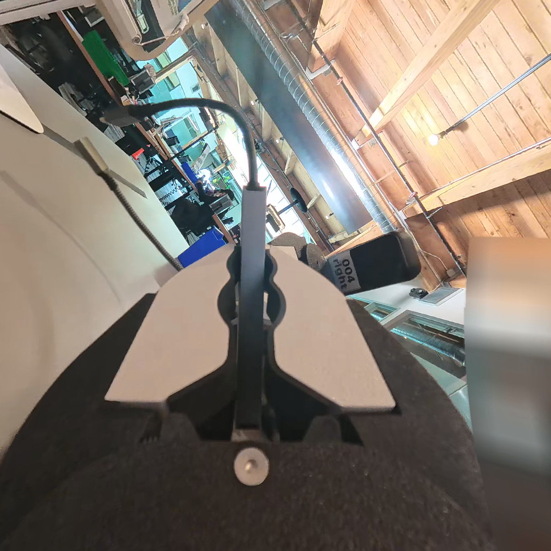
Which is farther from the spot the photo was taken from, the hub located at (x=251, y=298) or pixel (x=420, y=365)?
The hub located at (x=251, y=298), I'd say.
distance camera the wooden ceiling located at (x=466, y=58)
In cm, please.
Maybe 265 cm.
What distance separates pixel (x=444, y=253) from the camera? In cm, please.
Maybe 439 cm.
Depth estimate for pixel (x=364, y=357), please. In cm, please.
Around 8 cm.
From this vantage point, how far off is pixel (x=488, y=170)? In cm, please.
Maybe 289 cm.
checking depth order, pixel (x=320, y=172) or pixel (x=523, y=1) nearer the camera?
That's pixel (x=523, y=1).
